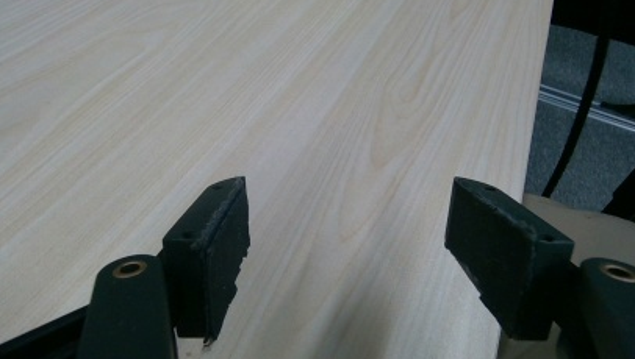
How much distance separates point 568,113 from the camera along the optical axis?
1.032 metres

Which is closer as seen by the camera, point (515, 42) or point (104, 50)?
point (104, 50)

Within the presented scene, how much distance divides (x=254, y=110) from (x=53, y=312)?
0.406 ft

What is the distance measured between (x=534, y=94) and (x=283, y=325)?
0.195 metres

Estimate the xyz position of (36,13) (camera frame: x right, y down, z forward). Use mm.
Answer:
(-187, -111, 226)

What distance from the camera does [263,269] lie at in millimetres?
137

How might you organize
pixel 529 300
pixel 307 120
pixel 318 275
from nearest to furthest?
pixel 529 300
pixel 318 275
pixel 307 120

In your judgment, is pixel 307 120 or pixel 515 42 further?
pixel 515 42

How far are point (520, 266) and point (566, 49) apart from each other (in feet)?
4.967

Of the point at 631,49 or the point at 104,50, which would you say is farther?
the point at 631,49

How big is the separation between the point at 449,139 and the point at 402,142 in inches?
1.02

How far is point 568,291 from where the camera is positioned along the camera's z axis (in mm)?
68

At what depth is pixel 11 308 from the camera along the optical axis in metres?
0.125

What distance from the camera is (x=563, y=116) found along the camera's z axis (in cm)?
102.3

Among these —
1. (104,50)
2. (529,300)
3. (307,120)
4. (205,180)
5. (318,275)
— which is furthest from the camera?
(104,50)

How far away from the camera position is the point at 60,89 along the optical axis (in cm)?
18.8

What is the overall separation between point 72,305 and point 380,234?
12.3 cm

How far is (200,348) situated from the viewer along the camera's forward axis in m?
0.120

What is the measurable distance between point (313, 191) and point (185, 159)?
0.065 metres

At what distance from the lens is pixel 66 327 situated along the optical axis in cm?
6.0

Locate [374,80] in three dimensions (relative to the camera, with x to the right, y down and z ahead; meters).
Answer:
(0.034, -0.060, 0.204)

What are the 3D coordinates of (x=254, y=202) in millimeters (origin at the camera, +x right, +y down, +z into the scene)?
(-29, 10, 155)

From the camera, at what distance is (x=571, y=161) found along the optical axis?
929mm
